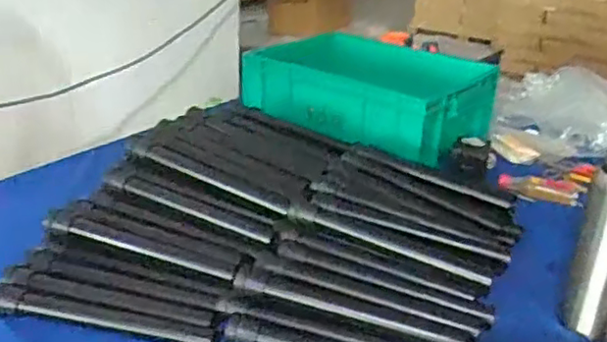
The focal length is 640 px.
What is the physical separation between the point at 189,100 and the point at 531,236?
0.994 metres

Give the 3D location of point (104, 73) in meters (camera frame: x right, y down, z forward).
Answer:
(-0.446, -0.218, 1.426)

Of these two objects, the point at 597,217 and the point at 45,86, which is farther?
the point at 45,86

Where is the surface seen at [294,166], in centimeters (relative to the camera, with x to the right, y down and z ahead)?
(-1.2, -0.6, 88.2)

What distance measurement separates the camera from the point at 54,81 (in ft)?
4.388

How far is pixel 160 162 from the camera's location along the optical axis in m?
0.839

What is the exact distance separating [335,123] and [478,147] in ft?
0.821

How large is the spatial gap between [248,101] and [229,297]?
0.621 meters

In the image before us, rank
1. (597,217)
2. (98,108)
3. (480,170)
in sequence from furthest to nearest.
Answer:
1. (98,108)
2. (480,170)
3. (597,217)

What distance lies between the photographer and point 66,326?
0.686m

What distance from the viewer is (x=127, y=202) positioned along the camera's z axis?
808 mm

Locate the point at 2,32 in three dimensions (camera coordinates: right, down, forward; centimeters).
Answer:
(-59.1, -27.0, 125.1)

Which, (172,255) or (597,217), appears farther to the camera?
(172,255)

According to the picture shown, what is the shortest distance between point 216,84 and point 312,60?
417 mm

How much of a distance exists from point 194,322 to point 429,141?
0.564 metres

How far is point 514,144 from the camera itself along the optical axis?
1.157 m

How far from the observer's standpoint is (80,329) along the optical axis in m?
0.683

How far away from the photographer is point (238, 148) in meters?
0.905

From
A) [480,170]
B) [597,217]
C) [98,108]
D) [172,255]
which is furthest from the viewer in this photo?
[98,108]

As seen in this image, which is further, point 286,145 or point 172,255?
point 286,145

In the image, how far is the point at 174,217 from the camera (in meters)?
0.793

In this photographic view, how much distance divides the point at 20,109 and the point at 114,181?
1.955ft

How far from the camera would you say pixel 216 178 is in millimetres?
824
